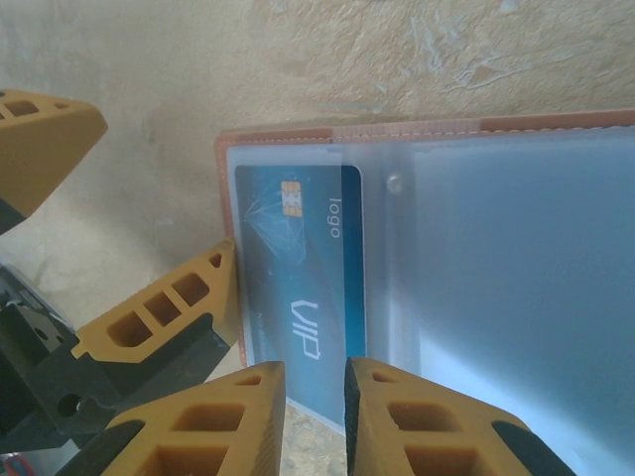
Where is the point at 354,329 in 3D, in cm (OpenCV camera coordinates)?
(1.3, 3.0, 12.4)

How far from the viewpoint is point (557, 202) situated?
0.281 ft

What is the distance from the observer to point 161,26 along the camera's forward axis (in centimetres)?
16.2

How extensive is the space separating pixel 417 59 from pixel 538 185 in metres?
0.044

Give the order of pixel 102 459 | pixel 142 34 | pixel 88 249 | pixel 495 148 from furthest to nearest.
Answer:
1. pixel 88 249
2. pixel 142 34
3. pixel 495 148
4. pixel 102 459

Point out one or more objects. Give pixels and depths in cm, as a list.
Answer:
- card holder (429, 129): 10.3 cm
- blue credit card (298, 257): 12.8 cm

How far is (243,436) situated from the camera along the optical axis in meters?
0.060

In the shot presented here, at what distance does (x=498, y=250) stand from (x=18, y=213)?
207 mm

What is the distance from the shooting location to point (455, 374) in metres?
0.111

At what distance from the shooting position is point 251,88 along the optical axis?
13.9 cm

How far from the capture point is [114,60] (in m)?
0.190

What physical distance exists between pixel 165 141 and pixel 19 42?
0.168 meters

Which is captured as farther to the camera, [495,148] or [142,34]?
[142,34]

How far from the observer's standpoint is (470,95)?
9.5cm

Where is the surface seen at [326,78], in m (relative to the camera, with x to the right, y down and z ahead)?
(0.004, -0.048, 0.119)

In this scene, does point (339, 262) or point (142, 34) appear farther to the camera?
point (142, 34)

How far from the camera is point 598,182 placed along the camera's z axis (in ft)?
0.263
